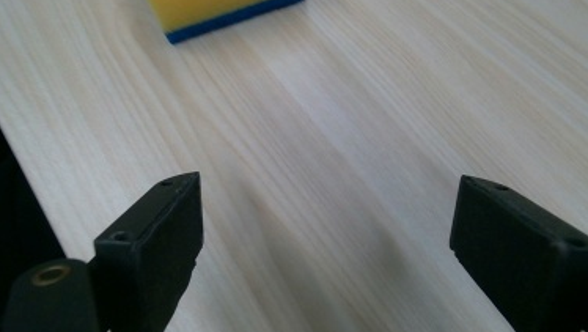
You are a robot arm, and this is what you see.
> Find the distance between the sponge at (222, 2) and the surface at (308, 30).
~4.0 cm
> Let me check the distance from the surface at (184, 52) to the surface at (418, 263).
~13.2 cm
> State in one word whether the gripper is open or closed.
Open
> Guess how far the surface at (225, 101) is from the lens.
~14.6 cm
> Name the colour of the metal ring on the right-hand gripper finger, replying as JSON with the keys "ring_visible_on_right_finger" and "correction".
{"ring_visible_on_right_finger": false, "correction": "The brass-coloured ring is on the left side of the gripper, not on the right finger."}
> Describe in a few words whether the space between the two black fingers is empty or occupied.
Empty, with only the tabletop showing
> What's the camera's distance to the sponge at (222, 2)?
~14.2 cm
